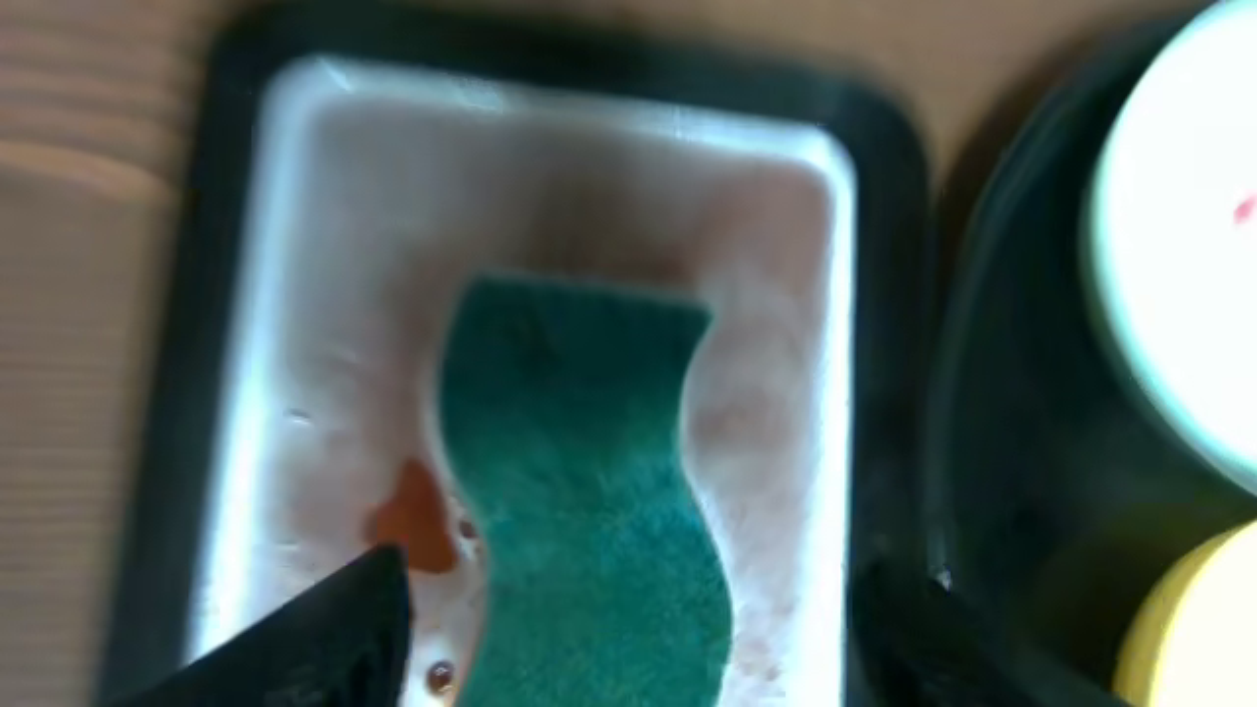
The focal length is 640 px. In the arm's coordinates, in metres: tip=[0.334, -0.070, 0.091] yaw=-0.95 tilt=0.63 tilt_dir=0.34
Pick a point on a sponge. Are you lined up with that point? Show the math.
Sponge: pixel (570, 354)
Going straight down, the gripper lands at: (565, 516)
Gap right in the picture ≈ 0.000 m
Gap up in the picture ≈ 0.047 m
Picture right, in the arm's axes = (cos(yaw), sin(yaw)) = (cos(-0.95), sin(-0.95)) = (0.582, -0.813)
Picture up, in the arm's axes = (-sin(yaw), cos(yaw)) = (0.813, 0.582)
Move = gap right * picture right + gap up * picture up = 0.000 * (0.582, -0.813) + 0.047 * (0.813, 0.582) = (0.038, 0.027) m
New position = tip + move = (0.334, -0.070) + (0.038, 0.027) = (0.372, -0.043) m
Length of the move = sqrt(0.038^2 + 0.027^2) = 0.047 m
Lined up (within 0.02 m)? 0.047 >= 0.02, so no
